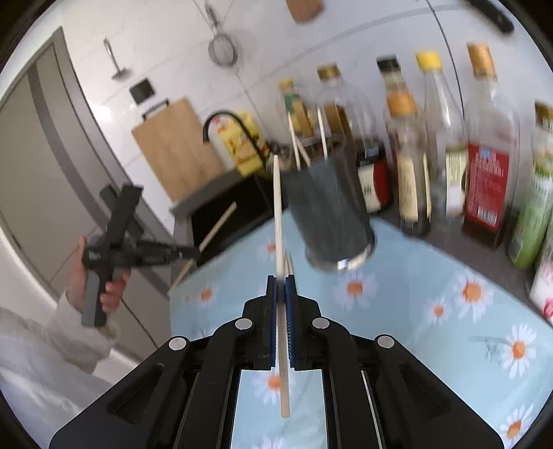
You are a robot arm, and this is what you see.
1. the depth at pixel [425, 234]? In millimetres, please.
258 millimetres
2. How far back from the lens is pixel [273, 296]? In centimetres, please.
10.3 centimetres
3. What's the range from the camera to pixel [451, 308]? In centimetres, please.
16.8 centimetres
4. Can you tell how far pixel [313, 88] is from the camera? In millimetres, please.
419 millimetres
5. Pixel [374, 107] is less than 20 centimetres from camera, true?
nope
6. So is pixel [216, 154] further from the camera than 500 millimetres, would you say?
yep
